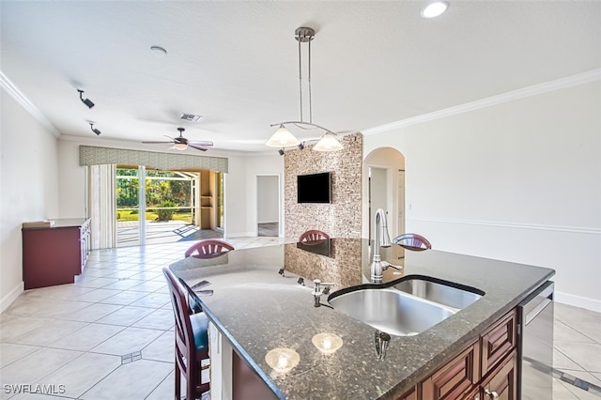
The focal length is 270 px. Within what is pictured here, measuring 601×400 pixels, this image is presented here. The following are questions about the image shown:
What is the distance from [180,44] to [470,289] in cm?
291

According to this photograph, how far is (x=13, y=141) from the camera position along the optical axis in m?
3.63

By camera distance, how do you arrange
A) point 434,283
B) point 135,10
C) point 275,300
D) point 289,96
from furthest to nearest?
point 289,96, point 135,10, point 434,283, point 275,300

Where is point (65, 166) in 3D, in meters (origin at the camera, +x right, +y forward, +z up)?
(-5.35, 6.25, 0.76)

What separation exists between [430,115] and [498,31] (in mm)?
2360

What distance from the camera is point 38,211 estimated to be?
4.70m

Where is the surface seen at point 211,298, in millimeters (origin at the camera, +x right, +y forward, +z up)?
(-409, 1266, -452)

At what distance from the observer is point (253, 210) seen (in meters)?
8.99

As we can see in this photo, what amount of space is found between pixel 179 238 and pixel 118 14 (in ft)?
24.4

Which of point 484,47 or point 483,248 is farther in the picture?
point 483,248

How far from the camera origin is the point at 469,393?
3.25ft

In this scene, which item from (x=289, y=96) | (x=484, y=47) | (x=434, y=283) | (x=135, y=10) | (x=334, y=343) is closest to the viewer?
(x=334, y=343)

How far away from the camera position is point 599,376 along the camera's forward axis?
2035 mm

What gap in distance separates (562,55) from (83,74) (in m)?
5.07

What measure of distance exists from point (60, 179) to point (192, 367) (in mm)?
6934

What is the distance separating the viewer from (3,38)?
94.8 inches

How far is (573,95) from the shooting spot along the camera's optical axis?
324cm

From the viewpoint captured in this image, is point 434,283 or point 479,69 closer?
point 434,283

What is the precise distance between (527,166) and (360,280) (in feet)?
11.3

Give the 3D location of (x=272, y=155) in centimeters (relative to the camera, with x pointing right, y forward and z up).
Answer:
(-89, 883, 143)

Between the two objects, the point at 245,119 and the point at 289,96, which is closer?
the point at 289,96

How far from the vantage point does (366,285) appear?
1430 millimetres

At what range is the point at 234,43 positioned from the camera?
2480mm
